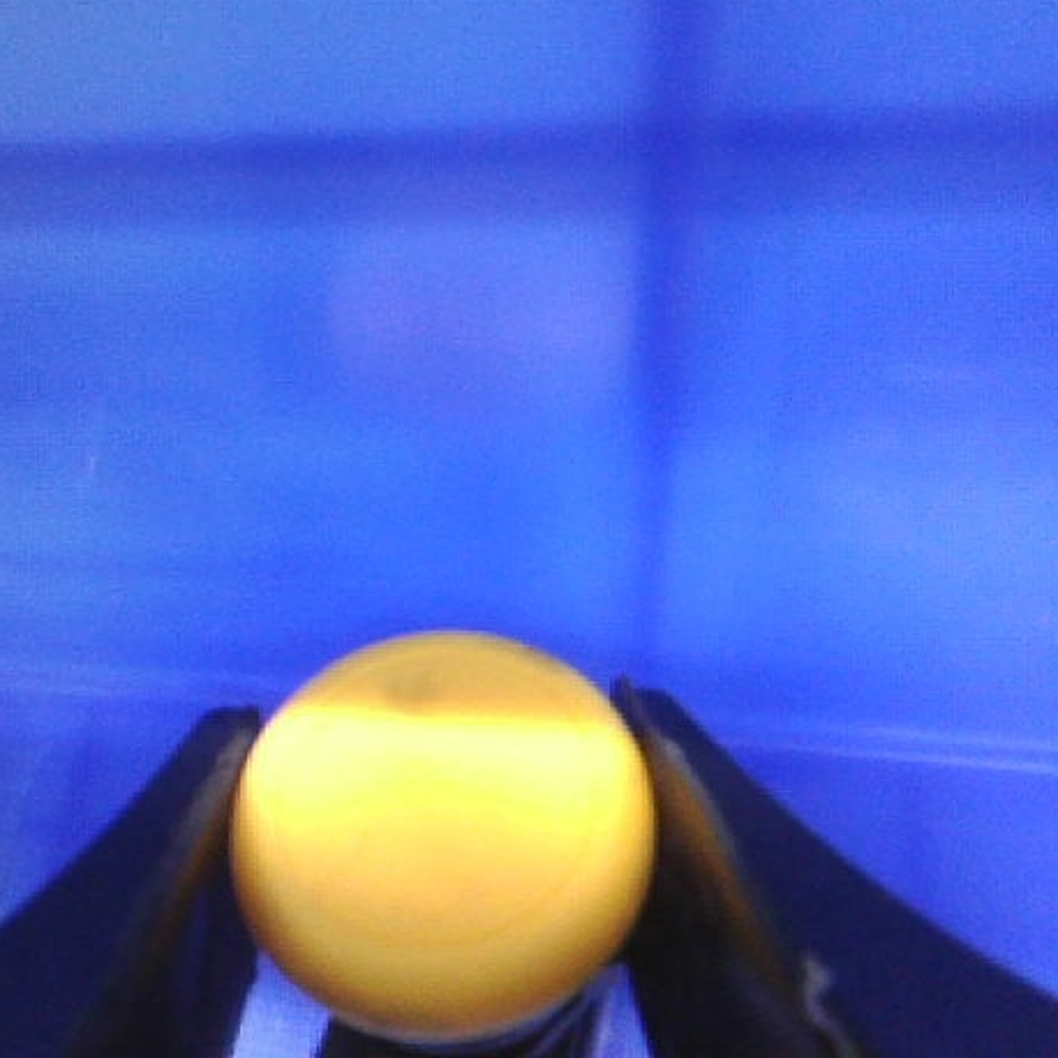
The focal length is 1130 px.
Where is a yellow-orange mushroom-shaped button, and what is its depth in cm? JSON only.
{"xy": [446, 805], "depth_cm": 9.3}
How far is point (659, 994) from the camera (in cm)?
9.9
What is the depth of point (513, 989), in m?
0.087
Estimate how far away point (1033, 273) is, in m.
0.085
